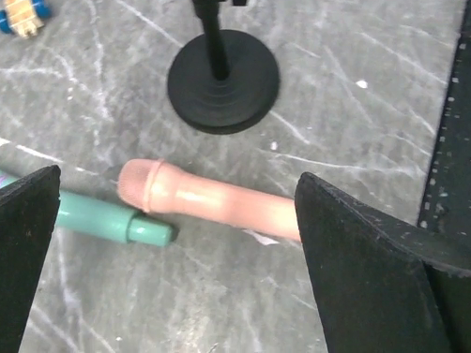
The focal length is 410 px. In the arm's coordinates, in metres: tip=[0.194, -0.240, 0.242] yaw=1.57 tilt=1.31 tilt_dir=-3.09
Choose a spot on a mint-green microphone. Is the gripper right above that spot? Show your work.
Mint-green microphone: at (115, 222)
Where the gripper would land: (234, 254)
Error right in the picture ~ -0.100 m
Error up in the picture ~ 0.025 m
Picture right, in the arm's axes = (cos(yaw), sin(yaw)) = (cos(1.57), sin(1.57)) = (0.001, 1.000)
Picture up, in the arm's axes = (-sin(yaw), cos(yaw)) = (-1.000, 0.001)
Move = error right * picture right + error up * picture up = -0.100 * (0.001, 1.000) + 0.025 * (-1.000, 0.001) = (-0.025, -0.100) m
Goal = tip + move = (0.194, -0.240) + (-0.025, -0.100) = (0.169, -0.340) m
Distance to move = sqrt((-0.025)**2 + (-0.100)**2) = 0.103 m
Lined up (within 0.02 m)? 0.103 >= 0.02, so no
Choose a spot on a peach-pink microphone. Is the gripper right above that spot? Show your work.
Peach-pink microphone: at (157, 188)
Where the gripper would land: (234, 254)
Error right in the picture ~ -0.060 m
Error up in the picture ~ 0.050 m
Picture right, in the arm's axes = (cos(yaw), sin(yaw)) = (cos(1.57), sin(1.57)) = (0.001, 1.000)
Picture up, in the arm's axes = (-sin(yaw), cos(yaw)) = (-1.000, 0.001)
Move = error right * picture right + error up * picture up = -0.060 * (0.001, 1.000) + 0.050 * (-1.000, 0.001) = (-0.050, -0.060) m
Goal = tip + move = (0.194, -0.240) + (-0.050, -0.060) = (0.144, -0.300) m
Distance to move = sqrt((-0.050)**2 + (-0.060)**2) = 0.078 m
Lined up (within 0.02 m)? 0.078 >= 0.02, so no
